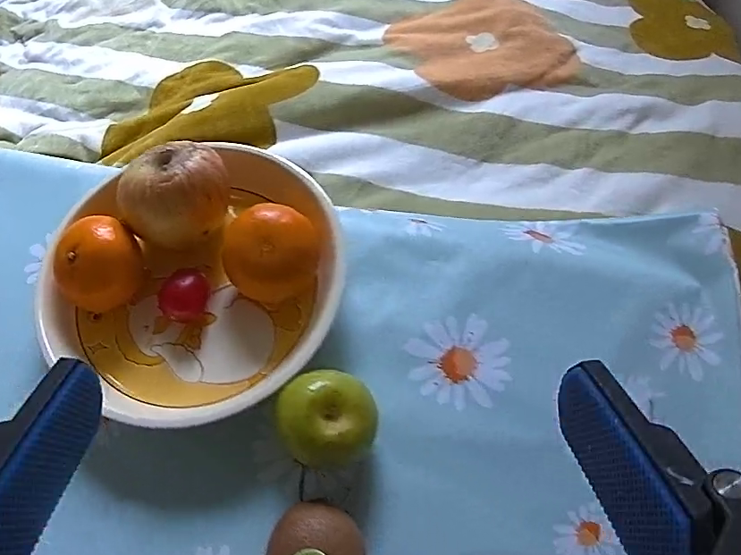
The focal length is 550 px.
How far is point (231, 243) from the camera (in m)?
0.309
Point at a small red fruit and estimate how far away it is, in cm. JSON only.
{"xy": [181, 297], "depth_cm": 31.3}
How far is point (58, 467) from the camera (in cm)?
8.5
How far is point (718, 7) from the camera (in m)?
0.949
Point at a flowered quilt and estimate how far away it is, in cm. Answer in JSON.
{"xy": [525, 67], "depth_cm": 70.8}
